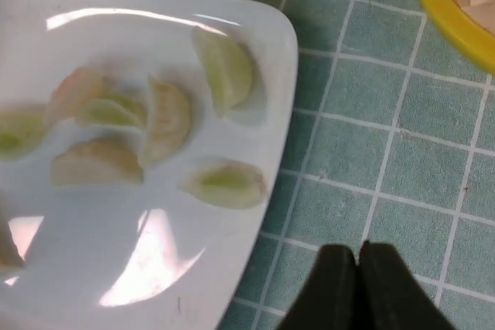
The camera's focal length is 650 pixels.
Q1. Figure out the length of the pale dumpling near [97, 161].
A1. 5.5 centimeters.

